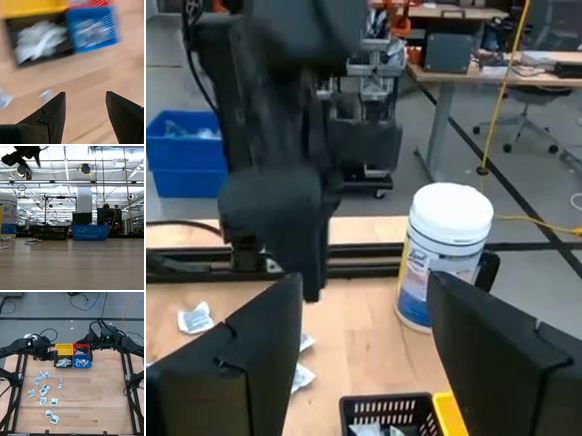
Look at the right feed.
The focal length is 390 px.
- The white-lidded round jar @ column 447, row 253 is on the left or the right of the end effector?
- Right.
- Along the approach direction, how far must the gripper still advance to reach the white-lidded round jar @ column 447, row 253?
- 0.375m.
